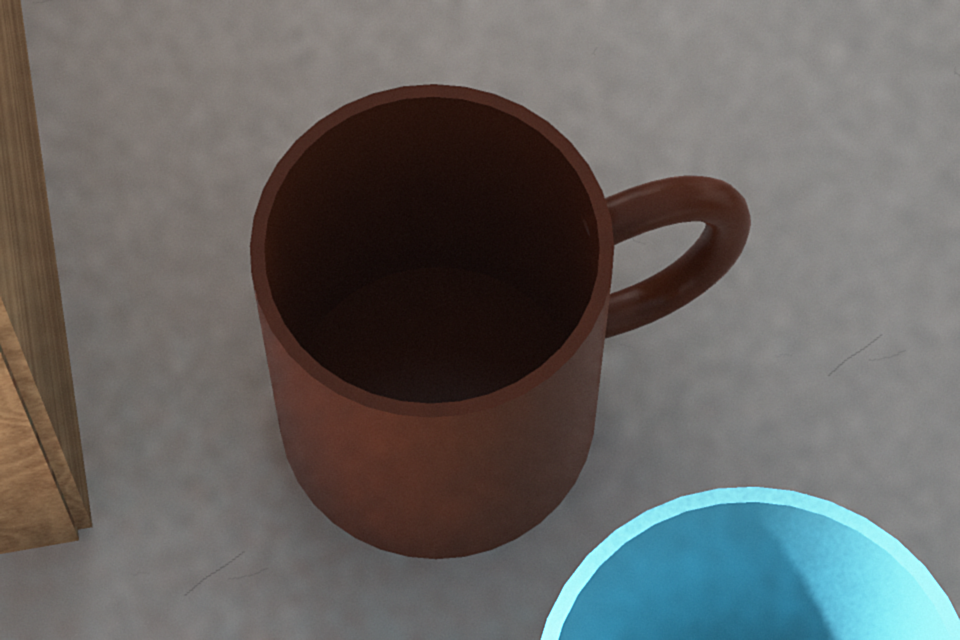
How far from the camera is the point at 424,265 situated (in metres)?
0.670

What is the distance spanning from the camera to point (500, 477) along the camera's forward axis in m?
0.604

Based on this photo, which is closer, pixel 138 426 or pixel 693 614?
pixel 693 614

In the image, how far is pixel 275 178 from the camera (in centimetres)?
58.1

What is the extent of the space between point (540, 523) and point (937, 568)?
0.092 m

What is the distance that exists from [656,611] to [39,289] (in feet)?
0.506

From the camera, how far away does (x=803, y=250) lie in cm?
67.8

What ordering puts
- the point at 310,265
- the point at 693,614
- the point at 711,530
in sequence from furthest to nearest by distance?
the point at 310,265, the point at 693,614, the point at 711,530

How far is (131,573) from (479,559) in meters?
0.080

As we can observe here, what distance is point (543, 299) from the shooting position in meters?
0.662

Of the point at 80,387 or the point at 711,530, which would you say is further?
the point at 80,387

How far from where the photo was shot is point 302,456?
62.7 cm

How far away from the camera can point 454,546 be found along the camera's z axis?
2.101 feet

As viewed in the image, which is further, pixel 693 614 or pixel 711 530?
pixel 693 614

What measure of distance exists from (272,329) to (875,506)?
164 millimetres

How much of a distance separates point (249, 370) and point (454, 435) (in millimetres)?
107

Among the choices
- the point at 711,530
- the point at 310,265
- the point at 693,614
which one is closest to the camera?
the point at 711,530

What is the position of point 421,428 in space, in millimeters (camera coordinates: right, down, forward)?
(-12, 22, 568)

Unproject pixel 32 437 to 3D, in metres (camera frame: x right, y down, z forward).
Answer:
(-0.093, 0.024, 0.585)

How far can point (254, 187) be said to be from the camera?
684mm

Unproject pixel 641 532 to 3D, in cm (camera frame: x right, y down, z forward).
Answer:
(3.1, 4.0, 53.0)

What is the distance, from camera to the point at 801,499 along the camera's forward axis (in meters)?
0.533

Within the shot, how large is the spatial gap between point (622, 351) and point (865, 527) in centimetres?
14.6
